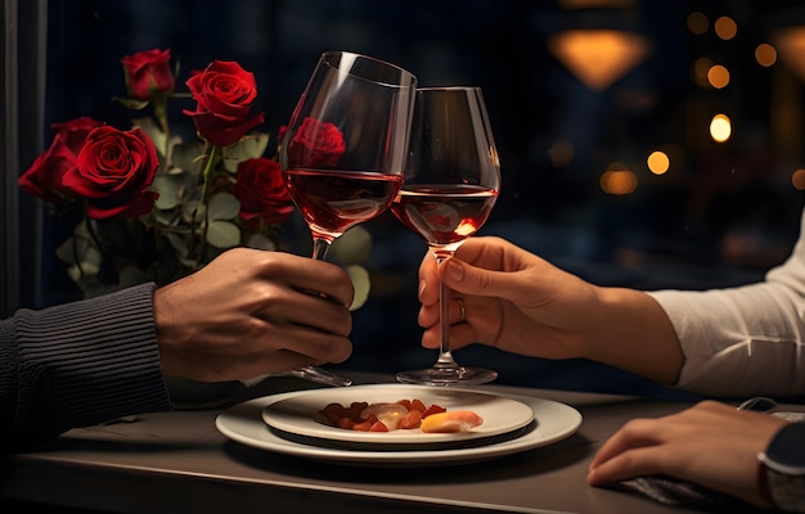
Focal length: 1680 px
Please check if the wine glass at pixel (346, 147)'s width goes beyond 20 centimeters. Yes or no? no
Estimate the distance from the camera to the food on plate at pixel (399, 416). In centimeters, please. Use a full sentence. Measured from the camera, the food on plate at pixel (399, 416) is 120.2 centimeters away.
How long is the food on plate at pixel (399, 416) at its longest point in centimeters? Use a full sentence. Based on the photo, the length of the food on plate at pixel (399, 416) is estimated at 11.7 centimeters.
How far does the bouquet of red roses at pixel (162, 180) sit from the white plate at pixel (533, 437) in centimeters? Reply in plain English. Straight-line distance, the white plate at pixel (533, 437) to the bouquet of red roses at pixel (162, 180): 42.8 centimeters.
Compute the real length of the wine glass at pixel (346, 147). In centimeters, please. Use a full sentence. At full length, the wine glass at pixel (346, 147) measures close to 22.7 centimeters.
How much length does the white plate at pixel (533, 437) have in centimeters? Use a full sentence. Physically, the white plate at pixel (533, 437) is about 24.8 centimeters in length.
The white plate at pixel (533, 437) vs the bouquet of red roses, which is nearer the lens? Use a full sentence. Of the white plate at pixel (533, 437) and the bouquet of red roses, the lower depth value goes to the white plate.
